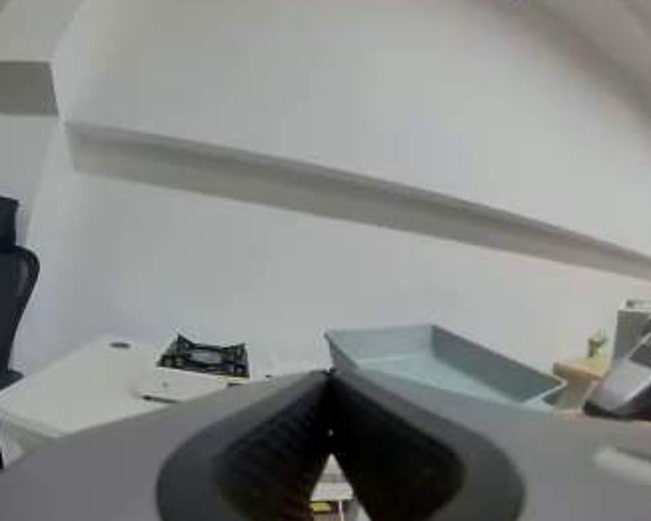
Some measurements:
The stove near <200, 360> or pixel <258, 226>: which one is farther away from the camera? That's pixel <258, 226>.
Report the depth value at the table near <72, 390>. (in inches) Around 19.5 inches.
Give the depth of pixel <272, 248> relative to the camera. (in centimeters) Estimated at 110.5 centimeters.
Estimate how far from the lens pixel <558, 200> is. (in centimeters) Approximately 126.9 centimeters.
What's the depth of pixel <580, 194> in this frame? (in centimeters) About 131.9 centimeters.
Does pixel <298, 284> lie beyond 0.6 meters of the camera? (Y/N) Y.
